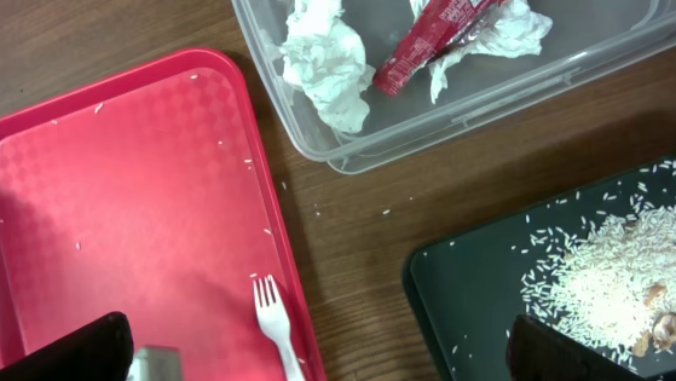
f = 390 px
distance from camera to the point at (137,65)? 36.1 cm
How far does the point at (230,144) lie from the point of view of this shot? 34.6 cm
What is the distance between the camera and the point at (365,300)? 32.9 cm
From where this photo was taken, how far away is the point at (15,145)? 36.9 cm
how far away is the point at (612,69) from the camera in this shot 31.6 cm
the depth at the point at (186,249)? 34.6 cm
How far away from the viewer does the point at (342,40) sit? 30.5 cm
